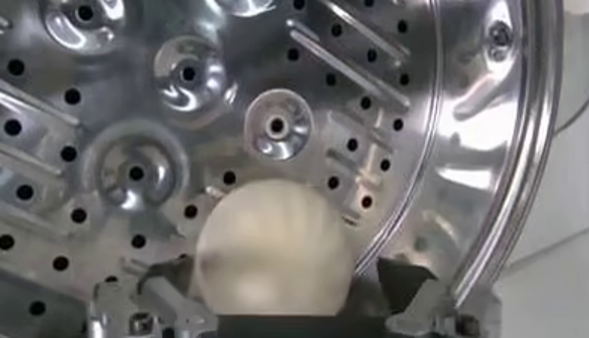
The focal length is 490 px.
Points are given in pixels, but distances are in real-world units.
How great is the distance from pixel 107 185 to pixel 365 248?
147mm

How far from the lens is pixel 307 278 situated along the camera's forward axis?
234 millimetres

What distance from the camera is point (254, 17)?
23.7cm

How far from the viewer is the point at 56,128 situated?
0.693ft

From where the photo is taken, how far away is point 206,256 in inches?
9.27

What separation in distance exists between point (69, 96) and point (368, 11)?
15.7 cm

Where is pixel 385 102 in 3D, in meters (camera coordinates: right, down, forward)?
(0.050, -0.037, 0.276)

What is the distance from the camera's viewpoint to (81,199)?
22.2cm

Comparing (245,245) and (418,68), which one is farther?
(418,68)

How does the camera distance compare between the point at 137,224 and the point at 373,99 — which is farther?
the point at 373,99

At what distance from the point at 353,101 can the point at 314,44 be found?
0.127 feet

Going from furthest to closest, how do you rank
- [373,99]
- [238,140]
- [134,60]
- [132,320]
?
1. [373,99]
2. [238,140]
3. [134,60]
4. [132,320]

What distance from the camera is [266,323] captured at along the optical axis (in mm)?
161

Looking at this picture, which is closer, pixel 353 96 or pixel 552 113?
pixel 552 113

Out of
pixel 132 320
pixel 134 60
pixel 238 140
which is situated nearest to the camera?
pixel 132 320

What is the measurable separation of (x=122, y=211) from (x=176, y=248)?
0.033 m

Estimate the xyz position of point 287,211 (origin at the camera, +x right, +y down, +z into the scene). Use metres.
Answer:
(-0.004, 0.020, 0.238)

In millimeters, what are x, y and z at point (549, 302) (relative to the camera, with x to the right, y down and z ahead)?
(231, 121, 464)

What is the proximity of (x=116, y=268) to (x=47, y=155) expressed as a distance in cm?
6.3

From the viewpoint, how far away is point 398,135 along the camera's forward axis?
0.926 ft

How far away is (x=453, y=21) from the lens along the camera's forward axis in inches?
10.38

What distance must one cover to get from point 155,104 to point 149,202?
0.155 feet

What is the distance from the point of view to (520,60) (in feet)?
0.771
